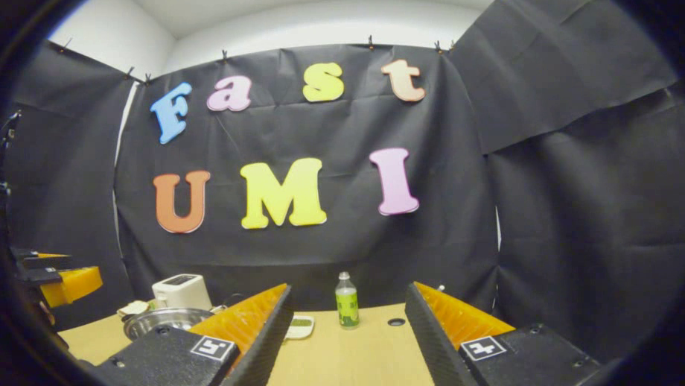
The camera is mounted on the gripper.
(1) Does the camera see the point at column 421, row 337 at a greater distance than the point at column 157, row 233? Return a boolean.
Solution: False
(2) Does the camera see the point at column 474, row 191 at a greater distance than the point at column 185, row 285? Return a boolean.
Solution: True
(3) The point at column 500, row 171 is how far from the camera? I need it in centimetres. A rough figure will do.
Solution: Around 84 centimeters
